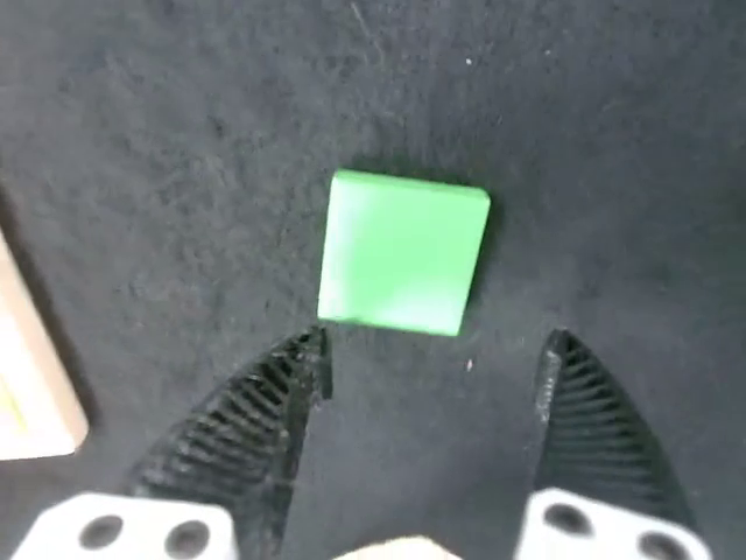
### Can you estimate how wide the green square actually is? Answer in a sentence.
The green square is roughly 3 cm across.

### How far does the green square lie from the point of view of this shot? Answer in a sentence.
The green square is at a depth of 12 cm.

